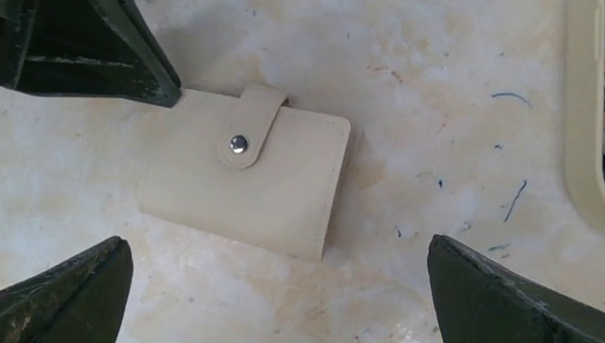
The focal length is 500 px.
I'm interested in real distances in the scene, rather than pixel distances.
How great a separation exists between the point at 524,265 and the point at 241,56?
0.622 ft

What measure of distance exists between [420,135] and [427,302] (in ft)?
0.289

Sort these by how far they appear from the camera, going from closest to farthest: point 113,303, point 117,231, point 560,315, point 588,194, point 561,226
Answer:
point 560,315 → point 113,303 → point 588,194 → point 561,226 → point 117,231

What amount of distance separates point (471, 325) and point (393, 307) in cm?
15.3

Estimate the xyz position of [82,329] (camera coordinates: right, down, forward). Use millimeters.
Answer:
(-49, 36, 110)

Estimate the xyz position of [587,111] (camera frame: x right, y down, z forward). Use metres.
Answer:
(0.129, -0.027, 0.228)

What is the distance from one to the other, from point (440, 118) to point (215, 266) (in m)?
0.147

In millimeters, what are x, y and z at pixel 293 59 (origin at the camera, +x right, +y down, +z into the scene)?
(-5, -63, 281)

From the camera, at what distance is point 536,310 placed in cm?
9.1

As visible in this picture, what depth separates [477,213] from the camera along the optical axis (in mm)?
263

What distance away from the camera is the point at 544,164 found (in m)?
0.261

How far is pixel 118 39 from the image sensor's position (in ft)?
0.731

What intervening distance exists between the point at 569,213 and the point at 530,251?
28 millimetres

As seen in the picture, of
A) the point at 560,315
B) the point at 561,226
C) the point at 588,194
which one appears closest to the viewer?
the point at 560,315

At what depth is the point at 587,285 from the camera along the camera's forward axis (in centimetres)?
25.4

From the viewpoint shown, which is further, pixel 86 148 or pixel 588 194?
pixel 86 148

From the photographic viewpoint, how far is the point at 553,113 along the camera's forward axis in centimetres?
26.3

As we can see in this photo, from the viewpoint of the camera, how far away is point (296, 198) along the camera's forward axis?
24.9cm

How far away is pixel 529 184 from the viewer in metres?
0.261

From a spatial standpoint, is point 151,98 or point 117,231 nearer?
point 151,98

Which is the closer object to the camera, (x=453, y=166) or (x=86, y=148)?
(x=453, y=166)

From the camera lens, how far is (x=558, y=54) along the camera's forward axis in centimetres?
26.5

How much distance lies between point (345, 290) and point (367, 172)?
2.53 inches
